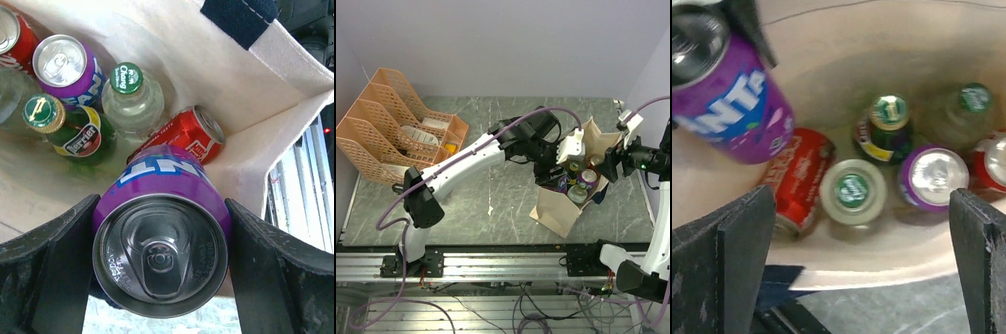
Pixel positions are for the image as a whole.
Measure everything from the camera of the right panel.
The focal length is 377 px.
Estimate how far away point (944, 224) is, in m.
0.362
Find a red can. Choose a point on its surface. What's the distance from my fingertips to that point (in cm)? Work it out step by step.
Where the fingertips would meet: at (868, 191), depth ≈ 14.9 cm
Red can: at (792, 180), depth ≈ 37.2 cm
Forward = object depth - fingertip depth = 37.2 - 14.9 = 22.3 cm
Right of the fingertips ≈ -7.9 cm
Down from the fingertips ≈ 1.5 cm
Straight-line distance = √(forward² + right² + down²) = √(22.3² + (-7.9)² + 1.5²) = 23.7 cm
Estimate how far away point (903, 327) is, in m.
0.446
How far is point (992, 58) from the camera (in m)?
0.350
